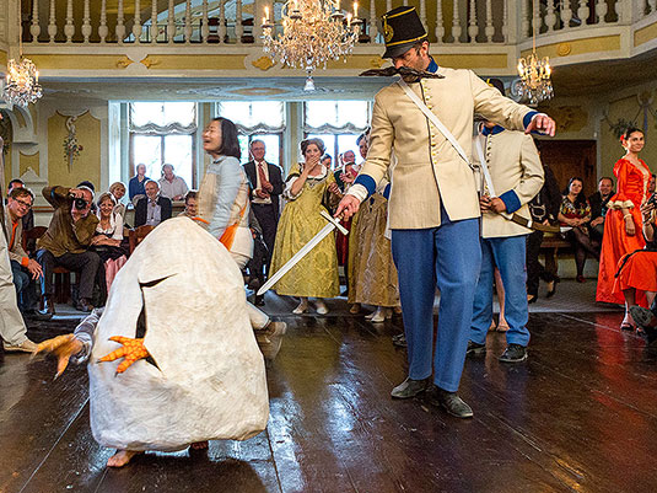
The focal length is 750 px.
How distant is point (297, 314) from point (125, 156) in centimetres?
731

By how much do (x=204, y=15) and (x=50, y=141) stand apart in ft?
11.0

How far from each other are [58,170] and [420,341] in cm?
948

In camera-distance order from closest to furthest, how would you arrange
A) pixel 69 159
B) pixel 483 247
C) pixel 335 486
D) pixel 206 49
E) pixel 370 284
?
1. pixel 335 486
2. pixel 483 247
3. pixel 370 284
4. pixel 206 49
5. pixel 69 159

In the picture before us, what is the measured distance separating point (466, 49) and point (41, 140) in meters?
6.22

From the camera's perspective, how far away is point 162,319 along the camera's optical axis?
2.06 meters

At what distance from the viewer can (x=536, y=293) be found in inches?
262

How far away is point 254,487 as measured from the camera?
6.72 ft

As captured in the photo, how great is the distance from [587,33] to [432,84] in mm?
6420

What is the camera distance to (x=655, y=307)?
439cm

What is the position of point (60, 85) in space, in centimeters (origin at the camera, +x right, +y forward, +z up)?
(-340, 969, 205)

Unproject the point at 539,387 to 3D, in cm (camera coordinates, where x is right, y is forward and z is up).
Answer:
(91, 322, -61)

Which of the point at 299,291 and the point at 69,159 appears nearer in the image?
the point at 299,291

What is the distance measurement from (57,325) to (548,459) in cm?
414

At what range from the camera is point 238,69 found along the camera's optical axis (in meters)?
9.03

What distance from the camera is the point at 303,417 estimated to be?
9.18 feet

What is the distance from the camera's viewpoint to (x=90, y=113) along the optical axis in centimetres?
1120

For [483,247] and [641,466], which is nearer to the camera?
[641,466]

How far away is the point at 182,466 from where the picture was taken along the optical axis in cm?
224

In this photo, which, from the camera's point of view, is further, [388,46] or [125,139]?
[125,139]

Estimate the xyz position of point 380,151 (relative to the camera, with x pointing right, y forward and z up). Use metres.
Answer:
(0.20, 2.93, 0.37)

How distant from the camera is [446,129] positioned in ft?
9.10

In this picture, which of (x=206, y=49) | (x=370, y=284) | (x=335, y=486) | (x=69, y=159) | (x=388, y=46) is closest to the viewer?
(x=335, y=486)
